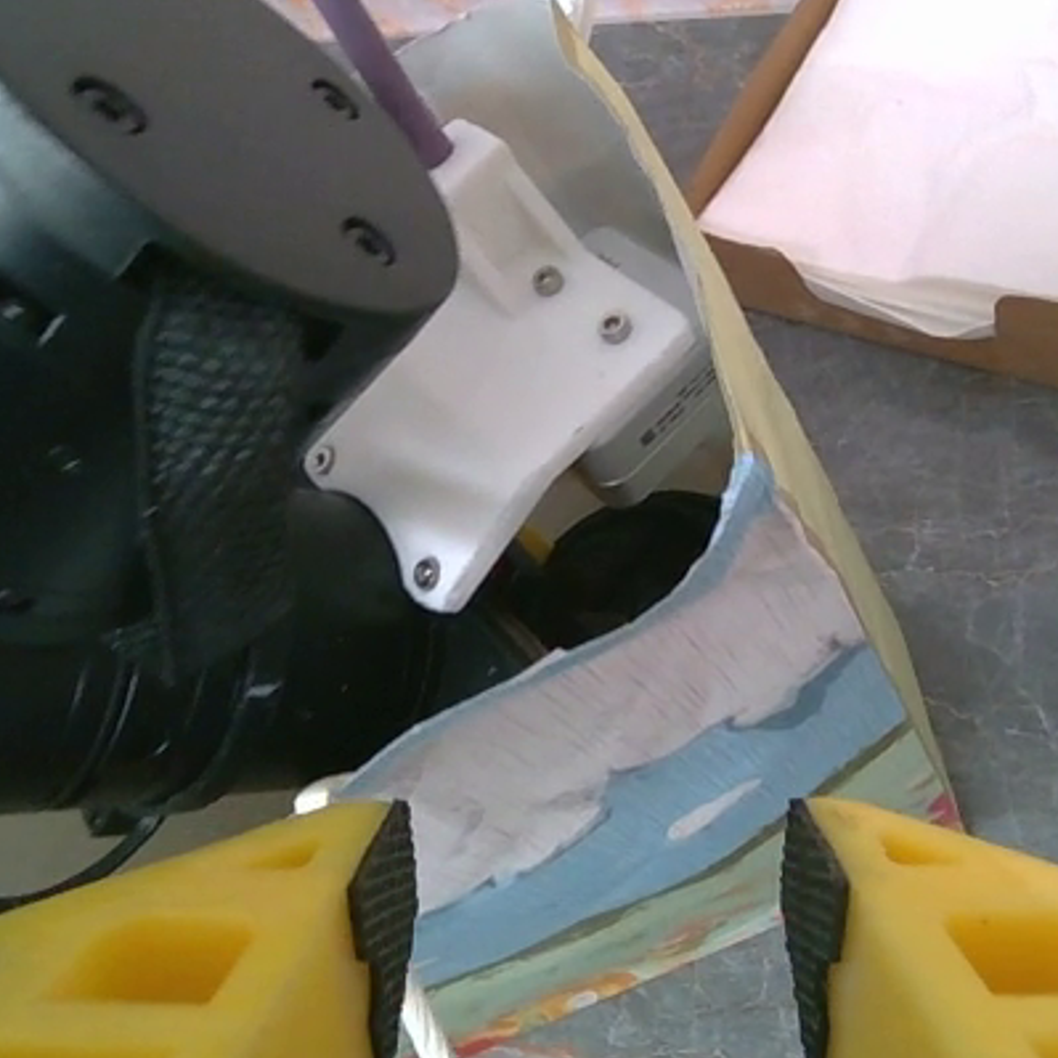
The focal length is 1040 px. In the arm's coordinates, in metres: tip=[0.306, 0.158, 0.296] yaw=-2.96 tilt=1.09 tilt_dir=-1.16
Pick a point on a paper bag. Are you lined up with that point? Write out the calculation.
Paper bag: pixel (664, 810)
Spot straight below the gripper: (967, 1046)
Gap right in the image ≈ -0.029 m
Gap up in the image ≈ 0.030 m
Image right, in the arm's axes = (cos(yaw), sin(yaw)) = (cos(-2.96), sin(-2.96)) = (-0.984, -0.181)
Image up, in the arm's axes = (-sin(yaw), cos(yaw)) = (0.181, -0.984)
Move = gap right · image right + gap up · image up = -0.029 · (-0.984, -0.181) + 0.030 · (0.181, -0.984) = (0.034, -0.024) m
New position = tip + move = (0.306, 0.158) + (0.034, -0.024) = (0.340, 0.134) m
Distance to move = √(0.034² + (-0.024)²) = 0.042 m
Lined up (within 0.02 m)? 0.042 ≥ 0.02, so no
